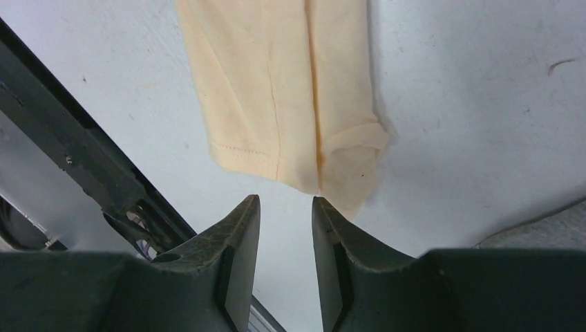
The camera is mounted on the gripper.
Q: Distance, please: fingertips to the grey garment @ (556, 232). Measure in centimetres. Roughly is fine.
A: 13 centimetres
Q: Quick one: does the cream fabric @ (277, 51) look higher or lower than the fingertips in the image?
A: Higher
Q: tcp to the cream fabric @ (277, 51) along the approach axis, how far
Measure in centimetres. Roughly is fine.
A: 5 centimetres
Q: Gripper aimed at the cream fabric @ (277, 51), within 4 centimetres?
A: No
